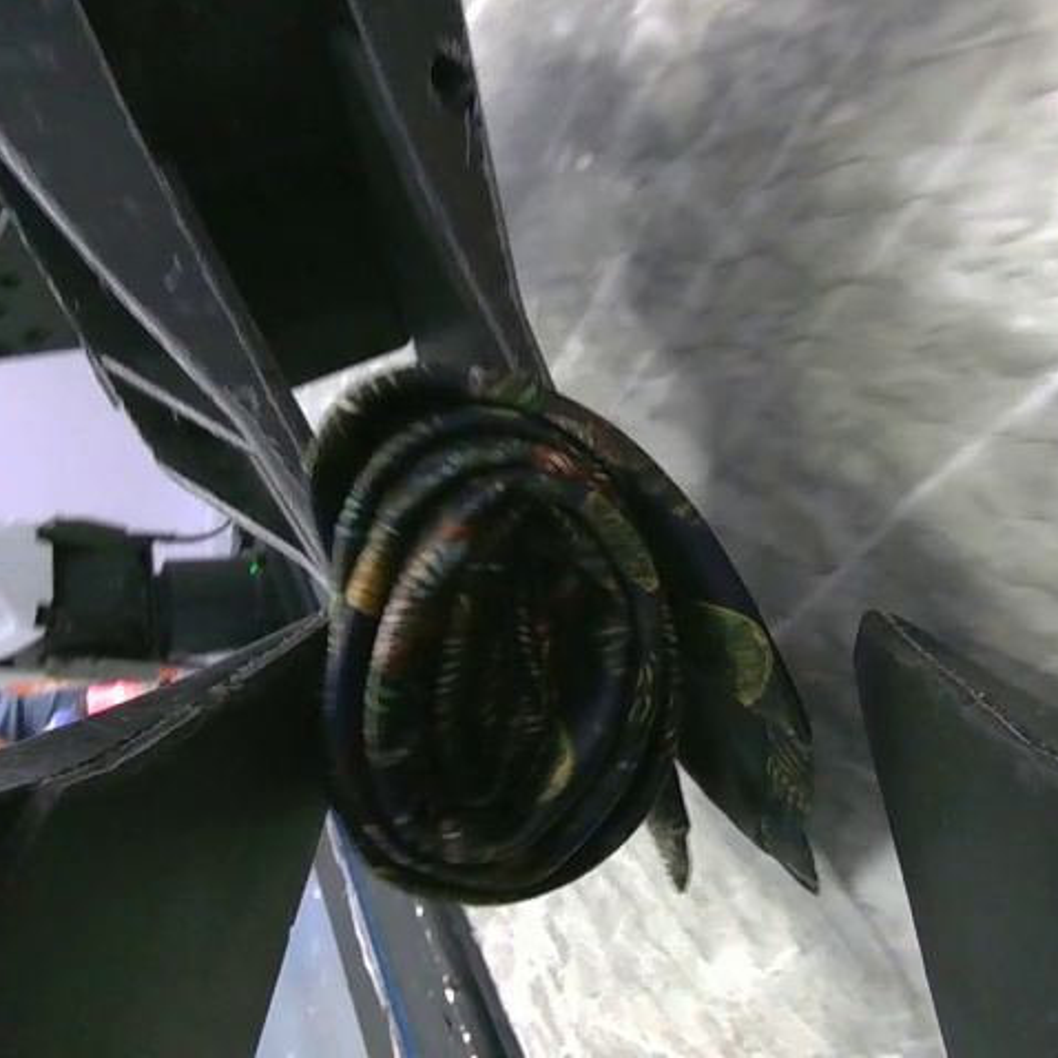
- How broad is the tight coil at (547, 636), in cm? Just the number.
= 5.7
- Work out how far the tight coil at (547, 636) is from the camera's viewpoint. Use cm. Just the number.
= 11.6
